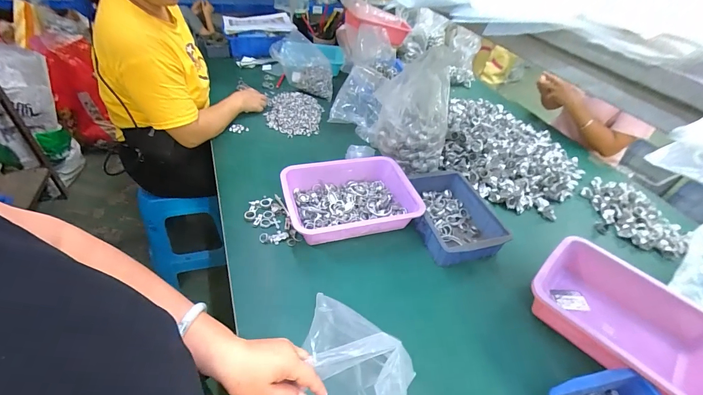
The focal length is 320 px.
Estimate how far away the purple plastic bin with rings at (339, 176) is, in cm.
77.4
